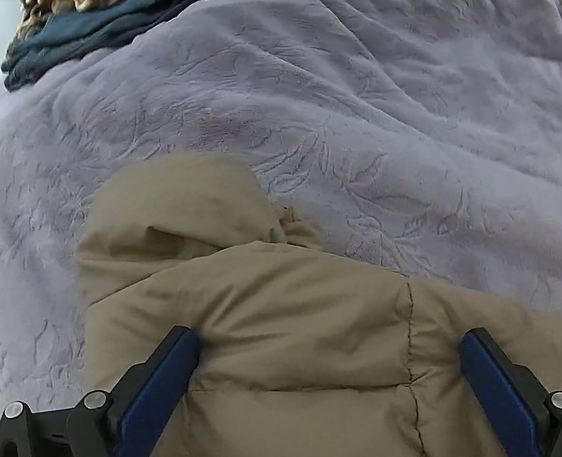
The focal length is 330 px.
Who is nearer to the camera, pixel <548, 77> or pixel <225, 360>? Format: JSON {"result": "pixel <225, 360>"}
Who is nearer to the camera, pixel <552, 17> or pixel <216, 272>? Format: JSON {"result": "pixel <216, 272>"}
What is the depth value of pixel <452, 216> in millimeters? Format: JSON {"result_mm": 200}
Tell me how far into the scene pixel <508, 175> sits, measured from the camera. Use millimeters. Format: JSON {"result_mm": 213}
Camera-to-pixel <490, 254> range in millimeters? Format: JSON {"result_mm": 188}
